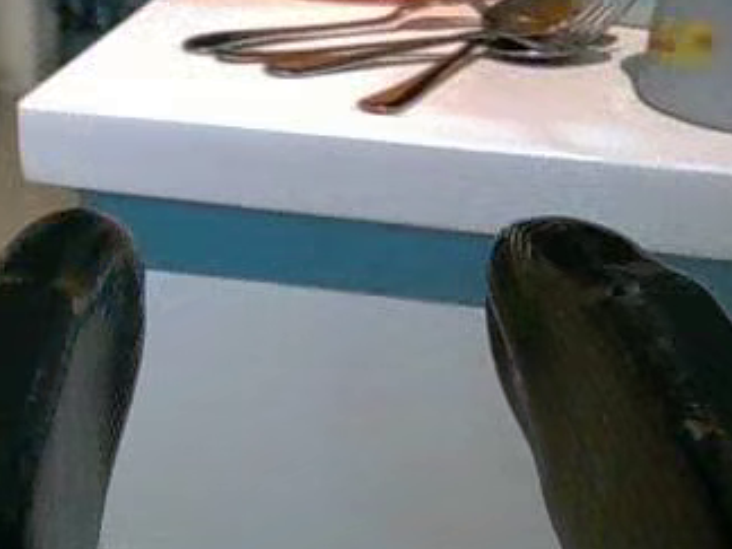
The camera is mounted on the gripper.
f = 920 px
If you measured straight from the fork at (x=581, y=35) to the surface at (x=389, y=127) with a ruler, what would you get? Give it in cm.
Around 15.5 centimetres.
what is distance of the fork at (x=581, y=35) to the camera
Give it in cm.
It's roughly 47.0 centimetres from the lens.
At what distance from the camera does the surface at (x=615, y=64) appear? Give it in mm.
Depth: 457 millimetres.
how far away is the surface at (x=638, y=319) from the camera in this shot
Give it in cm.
That's 7.9 centimetres.
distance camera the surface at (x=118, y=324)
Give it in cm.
Roughly 9.1 centimetres from the viewpoint.
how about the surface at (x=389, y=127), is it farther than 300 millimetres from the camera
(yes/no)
Yes
